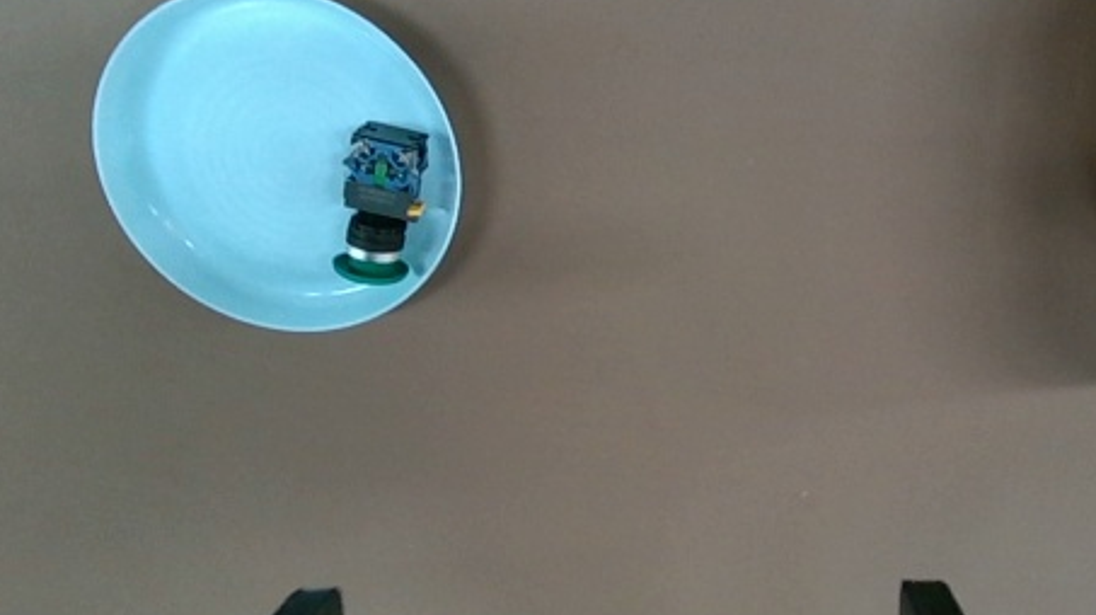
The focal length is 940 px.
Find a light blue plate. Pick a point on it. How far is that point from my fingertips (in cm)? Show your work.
Where the fingertips would meet: pixel (628, 600), depth ≈ 16.4 cm
Light blue plate: pixel (231, 102), depth ≈ 47.9 cm
Ahead = object depth - fingertip depth = 47.9 - 16.4 = 31.5 cm
Right of the fingertips ≈ -22.4 cm
Down from the fingertips ≈ -13.5 cm
Distance = √(ahead² + right² + down²) = √(31.5² + (-22.4)² + (-13.5)²) = 40.9 cm
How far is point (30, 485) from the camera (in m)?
0.572
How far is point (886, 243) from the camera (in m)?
0.512
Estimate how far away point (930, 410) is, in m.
0.552
